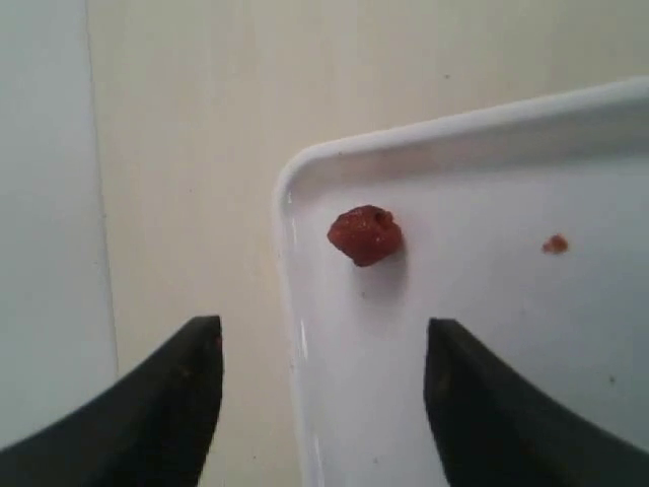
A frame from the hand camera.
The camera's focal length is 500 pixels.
- which one closer to camera, the spot at (516, 139) or the spot at (81, 286)? Answer in a sentence.
- It's the spot at (516, 139).
- Measure how far the spot at (501, 110) and the spot at (81, 286) are from each other. Tell me briefly.
- ~29.2 cm
- Checking: how far is the spot at (501, 110) from my camera right now? Tell me briefly.
- 15.7 cm or so.
- how far is it the spot at (462, 364) to the spot at (605, 384)
Answer in a sentence.
- I'd say 8.4 cm.
- For the spot at (559, 115) and the spot at (366, 324), whose distance to the camera is larger? Answer in a sentence.
- The spot at (366, 324) is further.
- What distance is there between the spot at (559, 115) and the spot at (516, 139)? Tell me briefly.
- 1.5 cm
- Which has the lower depth value, the spot at (605, 384) or the spot at (462, 364)? Answer in a sentence.
- Pretty sure it's the spot at (462, 364).
